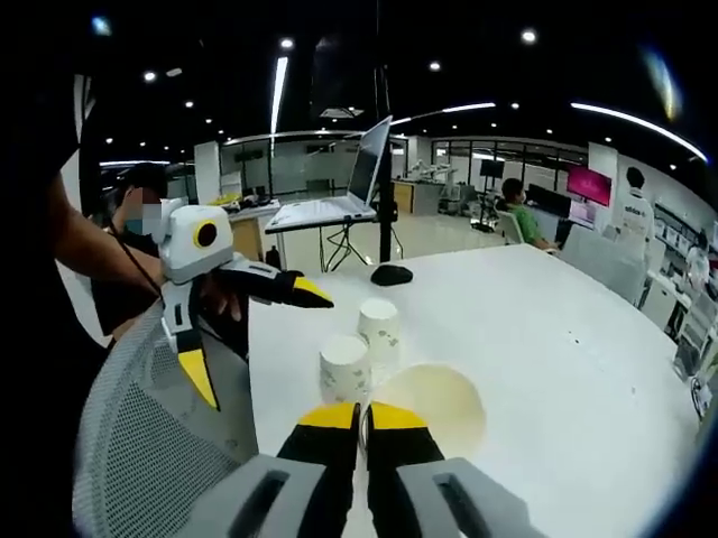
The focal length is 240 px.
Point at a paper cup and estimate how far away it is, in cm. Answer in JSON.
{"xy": [344, 370], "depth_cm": 23.8}
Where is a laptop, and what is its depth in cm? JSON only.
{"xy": [355, 204], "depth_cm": 63.7}
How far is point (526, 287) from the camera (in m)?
0.563
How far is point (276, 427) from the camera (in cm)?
24.1
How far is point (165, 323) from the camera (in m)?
0.149
